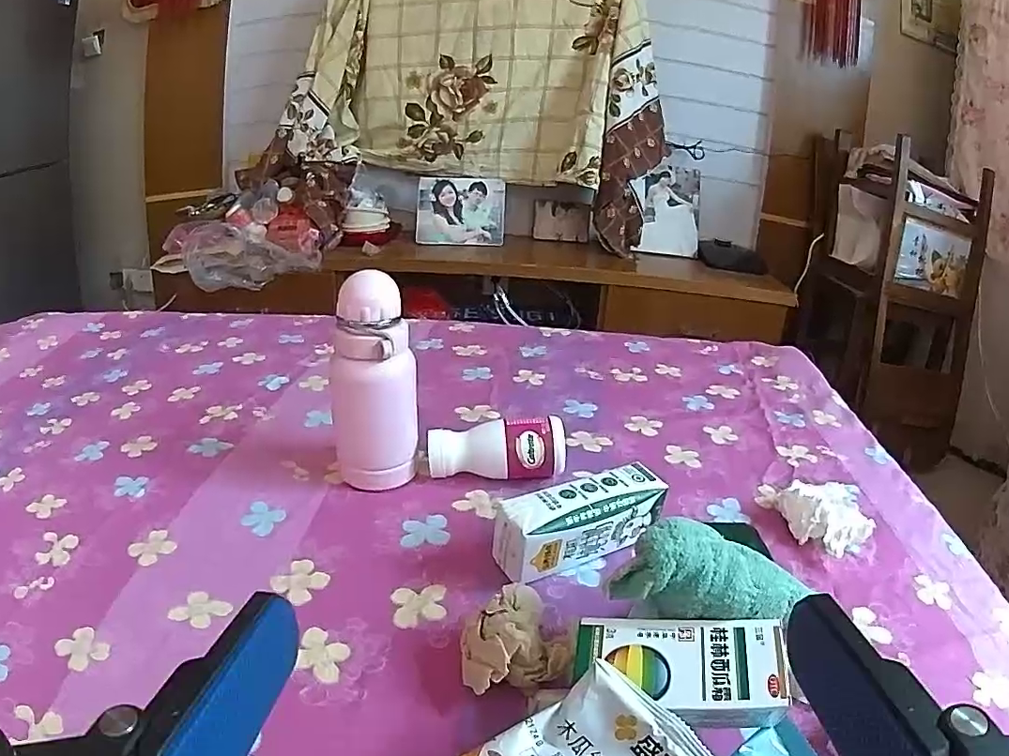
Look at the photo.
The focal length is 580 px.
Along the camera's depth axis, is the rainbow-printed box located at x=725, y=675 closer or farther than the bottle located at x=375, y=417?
closer
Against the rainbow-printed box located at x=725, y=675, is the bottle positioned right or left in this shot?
left
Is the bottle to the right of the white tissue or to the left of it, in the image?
left
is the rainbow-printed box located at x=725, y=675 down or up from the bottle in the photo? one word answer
down
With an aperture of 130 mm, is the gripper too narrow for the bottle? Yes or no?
no
